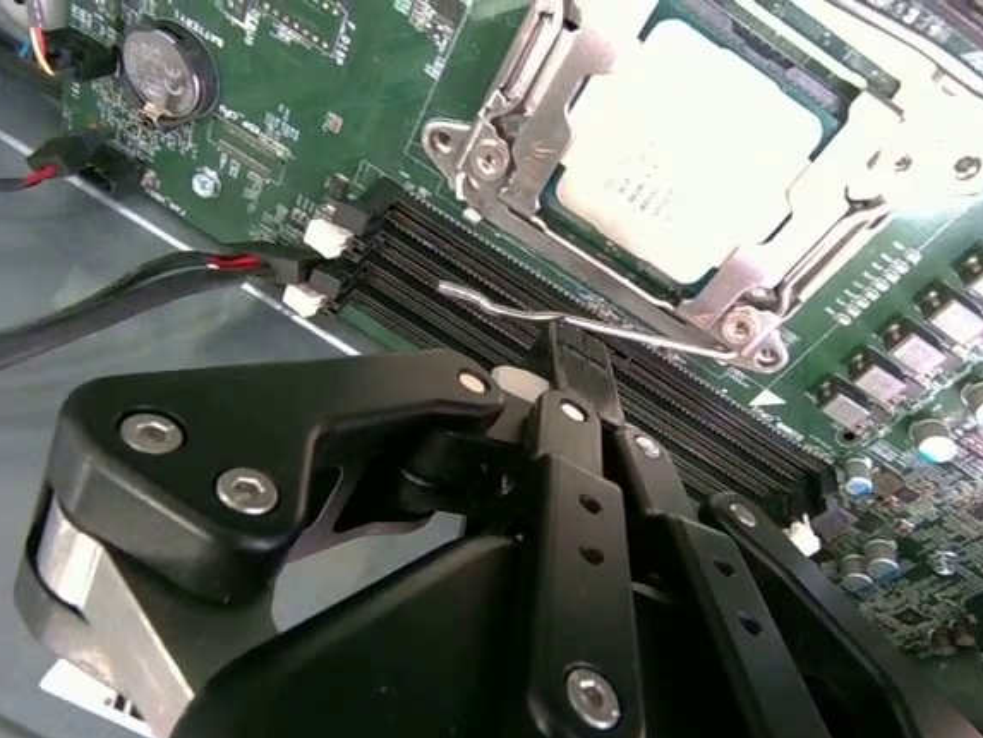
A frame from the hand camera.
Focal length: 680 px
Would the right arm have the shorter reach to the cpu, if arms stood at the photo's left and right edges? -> yes
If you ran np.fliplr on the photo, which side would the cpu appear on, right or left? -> left
